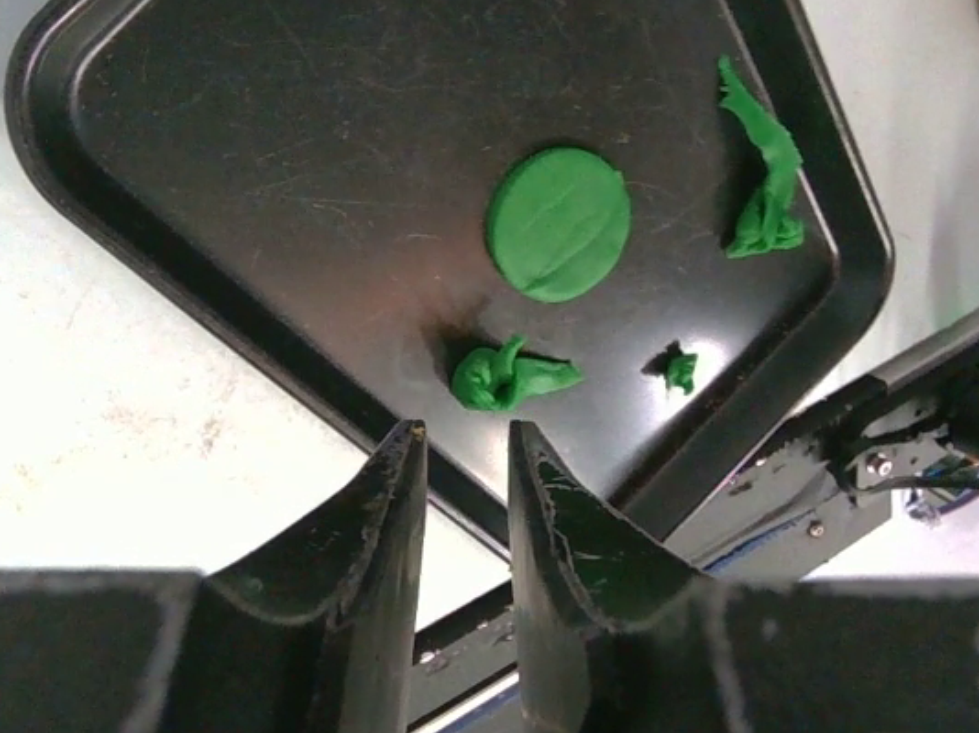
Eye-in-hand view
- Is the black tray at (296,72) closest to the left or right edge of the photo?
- Left
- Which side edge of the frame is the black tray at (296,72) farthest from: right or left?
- Right
